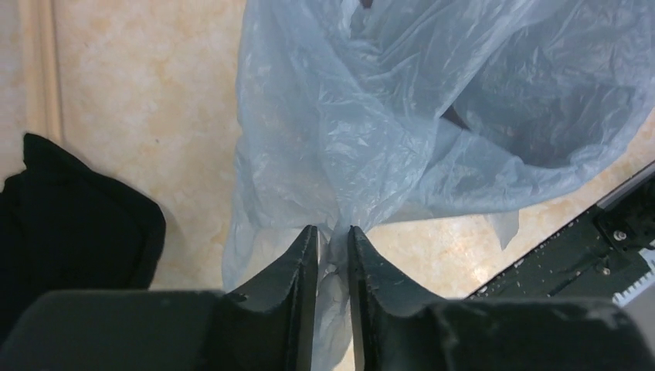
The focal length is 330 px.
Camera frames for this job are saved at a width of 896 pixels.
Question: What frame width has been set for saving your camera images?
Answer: 896 pixels

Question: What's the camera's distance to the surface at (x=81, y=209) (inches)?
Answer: ~15.4 inches

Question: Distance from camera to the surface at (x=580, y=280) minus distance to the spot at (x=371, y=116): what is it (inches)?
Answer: ~11.3 inches

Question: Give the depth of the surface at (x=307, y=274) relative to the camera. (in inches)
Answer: ~3.5 inches

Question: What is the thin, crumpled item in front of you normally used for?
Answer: Holding or carrying things

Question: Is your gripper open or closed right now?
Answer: Closed

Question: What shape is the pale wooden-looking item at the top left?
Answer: It is long, thin and straight, like a stick.

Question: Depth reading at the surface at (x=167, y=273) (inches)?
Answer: ~16.8 inches

